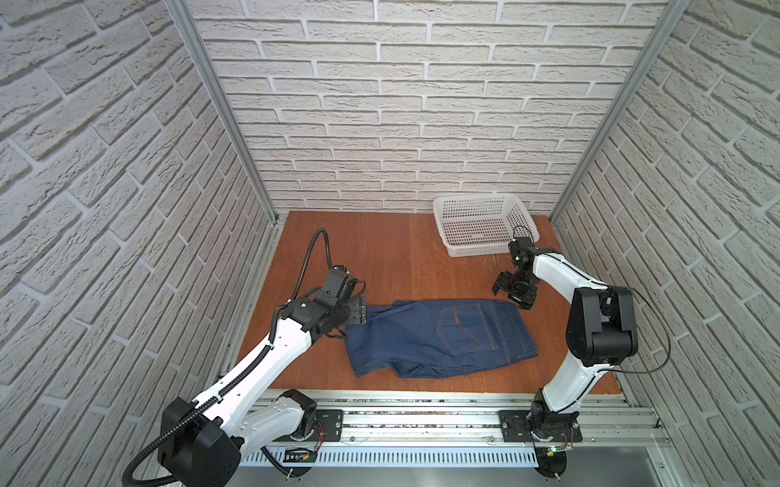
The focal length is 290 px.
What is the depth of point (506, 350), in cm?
85.3
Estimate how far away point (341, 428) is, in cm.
74.5
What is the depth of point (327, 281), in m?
0.610
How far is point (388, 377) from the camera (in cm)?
83.4
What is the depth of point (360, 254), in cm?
111.3
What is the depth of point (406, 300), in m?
1.000
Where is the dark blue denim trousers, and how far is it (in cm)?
(407, 339), 87.6 cm
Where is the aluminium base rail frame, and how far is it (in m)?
(383, 427), 0.766 m
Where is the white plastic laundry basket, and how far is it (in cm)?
(468, 224), 122.4 cm
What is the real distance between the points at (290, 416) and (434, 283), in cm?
59.9
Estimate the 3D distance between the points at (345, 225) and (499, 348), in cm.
74.5
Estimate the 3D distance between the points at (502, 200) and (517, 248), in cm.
44.0
